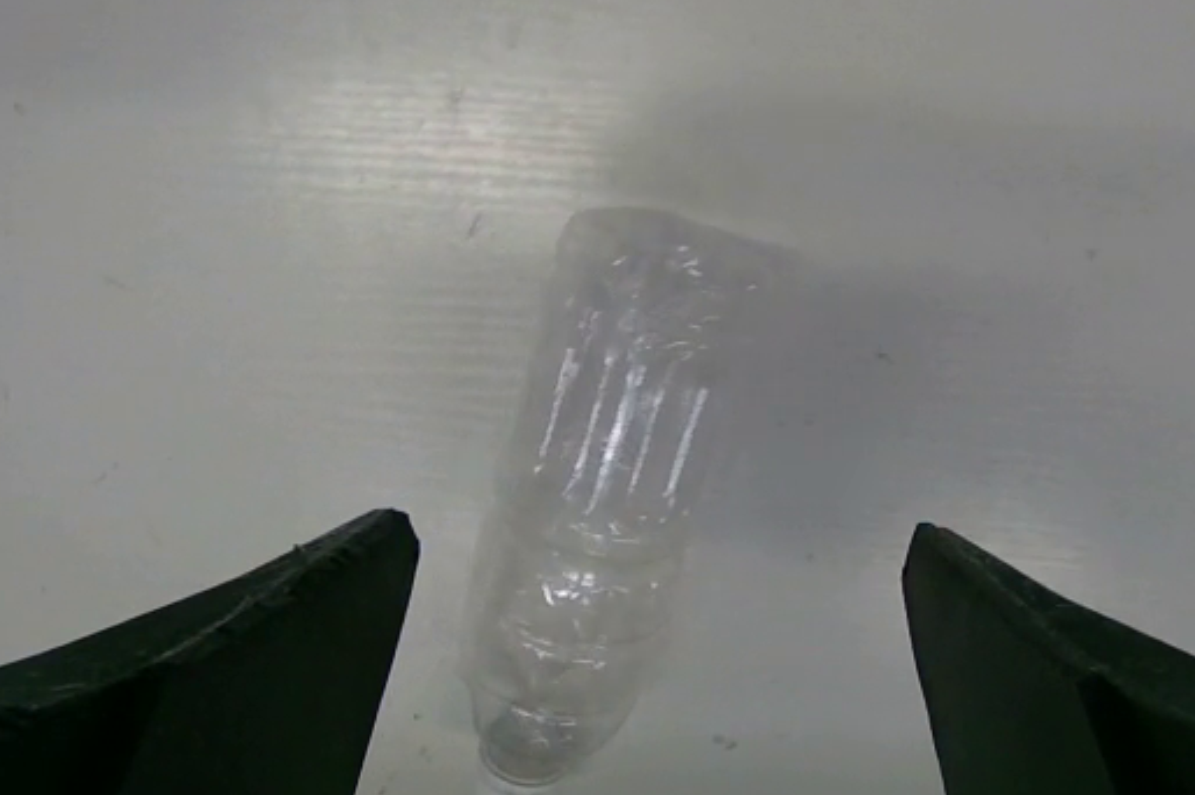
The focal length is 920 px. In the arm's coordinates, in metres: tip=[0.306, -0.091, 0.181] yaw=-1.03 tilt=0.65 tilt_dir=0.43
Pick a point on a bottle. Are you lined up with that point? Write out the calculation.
Bottle: at (654, 294)
Going straight down, the gripper lands at: (636, 367)
Error right in the picture ≈ 0.006 m
Error up in the picture ≈ 0.024 m
Picture right, in the arm's axes = (cos(yaw), sin(yaw)) = (cos(-1.03), sin(-1.03)) = (0.515, -0.857)
Picture up, in the arm's axes = (-sin(yaw), cos(yaw)) = (0.857, 0.515)
Move = error right × picture right + error up × picture up = 0.006 × (0.515, -0.857) + 0.024 × (0.857, 0.515) = (0.024, 0.007) m
Goal = tip + move = (0.306, -0.091) + (0.024, 0.007) = (0.330, -0.084) m
Distance to move = √(0.024² + 0.007²) = 0.025 m
Lined up (within 0.02 m)? 0.025 ≥ 0.02, so no
